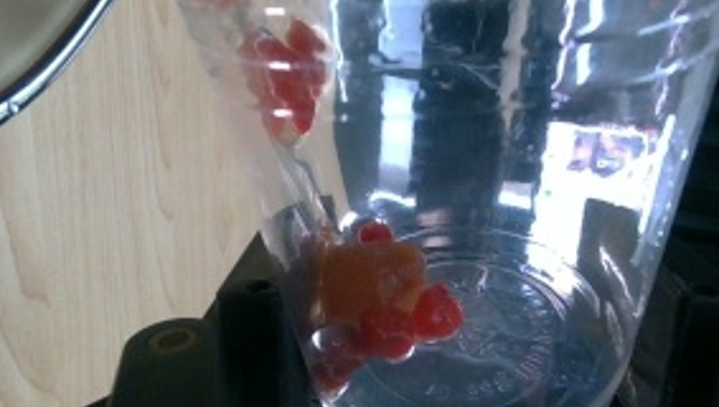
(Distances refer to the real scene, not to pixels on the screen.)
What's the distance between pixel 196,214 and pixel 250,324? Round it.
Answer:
33 cm.
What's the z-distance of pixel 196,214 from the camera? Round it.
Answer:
39 cm.
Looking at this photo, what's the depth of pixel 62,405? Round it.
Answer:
30 cm.
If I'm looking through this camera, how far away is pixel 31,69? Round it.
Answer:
10 cm.
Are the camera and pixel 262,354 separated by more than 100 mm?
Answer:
No.
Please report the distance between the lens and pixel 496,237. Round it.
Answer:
7 cm.
